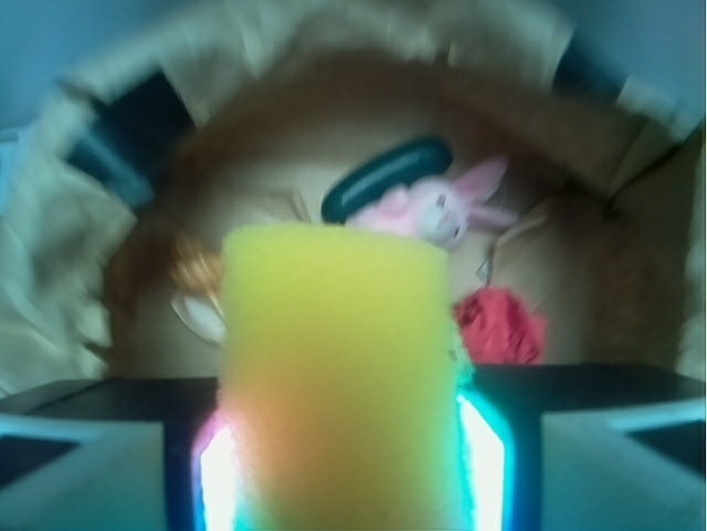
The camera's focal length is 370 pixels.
* **lens-to-point [76, 144] distance (inches):** 3.7
* **lens-to-point [463, 181] distance (inches):** 7.2
* **lens-to-point [272, 116] distance (inches):** 7.2
